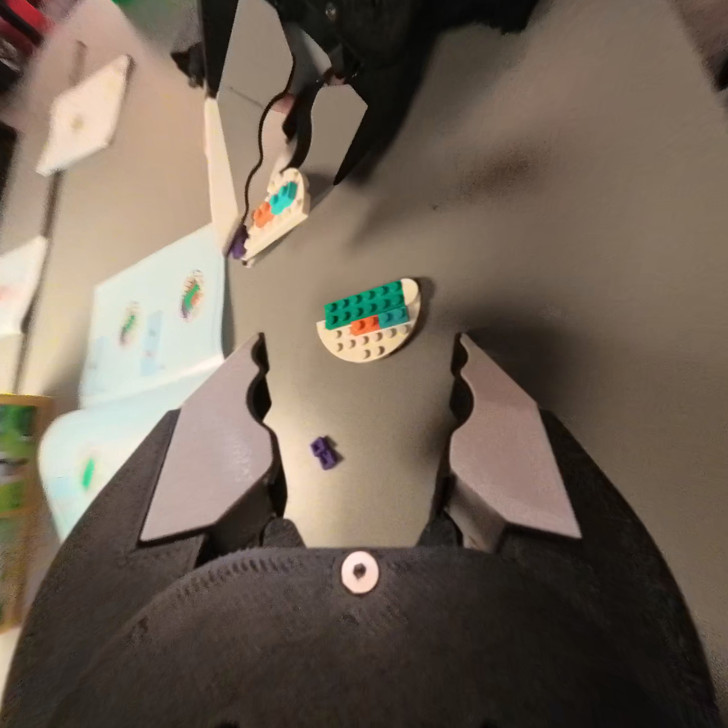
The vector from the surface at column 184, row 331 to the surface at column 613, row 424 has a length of 27.1cm.
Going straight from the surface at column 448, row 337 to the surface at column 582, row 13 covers 18.1cm.
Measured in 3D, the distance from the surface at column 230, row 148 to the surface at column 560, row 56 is 17.5cm.
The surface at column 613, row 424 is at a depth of 12.2cm.
